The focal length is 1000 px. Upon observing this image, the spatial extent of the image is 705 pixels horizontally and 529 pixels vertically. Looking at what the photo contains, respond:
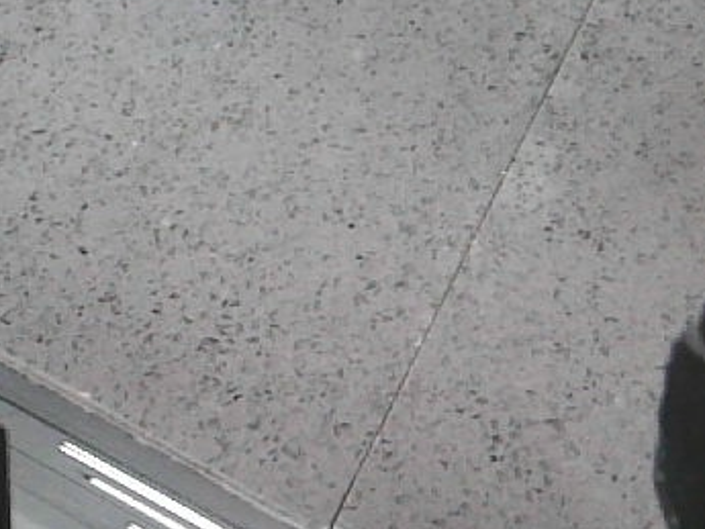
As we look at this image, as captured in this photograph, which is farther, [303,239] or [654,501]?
[303,239]

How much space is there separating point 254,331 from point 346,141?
0.228ft

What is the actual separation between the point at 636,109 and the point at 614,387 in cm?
9.5

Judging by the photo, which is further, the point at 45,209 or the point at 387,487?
the point at 45,209

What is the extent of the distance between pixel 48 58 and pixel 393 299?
0.461ft

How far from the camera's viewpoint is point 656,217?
0.313 meters

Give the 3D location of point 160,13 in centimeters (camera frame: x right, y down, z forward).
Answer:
(-6.6, -8.6, 33.6)

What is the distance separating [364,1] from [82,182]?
115mm

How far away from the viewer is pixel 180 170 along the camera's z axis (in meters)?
0.311

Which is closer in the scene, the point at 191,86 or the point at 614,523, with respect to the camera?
the point at 614,523

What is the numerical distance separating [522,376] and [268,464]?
0.245 feet

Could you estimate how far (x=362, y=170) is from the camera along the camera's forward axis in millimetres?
315

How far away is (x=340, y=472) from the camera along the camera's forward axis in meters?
0.277

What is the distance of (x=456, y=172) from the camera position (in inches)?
12.46

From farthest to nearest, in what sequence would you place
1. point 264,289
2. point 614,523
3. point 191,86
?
point 191,86
point 264,289
point 614,523

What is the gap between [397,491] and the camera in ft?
0.907

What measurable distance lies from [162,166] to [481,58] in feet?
0.368

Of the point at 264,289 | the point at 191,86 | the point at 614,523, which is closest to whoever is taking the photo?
the point at 614,523

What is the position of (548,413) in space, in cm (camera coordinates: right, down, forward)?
(5.4, 4.0, 28.7)

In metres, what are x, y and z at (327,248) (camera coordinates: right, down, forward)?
(-0.007, -0.005, 0.304)

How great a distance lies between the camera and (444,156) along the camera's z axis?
12.54 inches

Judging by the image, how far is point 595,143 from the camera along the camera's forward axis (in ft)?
1.061

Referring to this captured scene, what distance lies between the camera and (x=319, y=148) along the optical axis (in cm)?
31.7
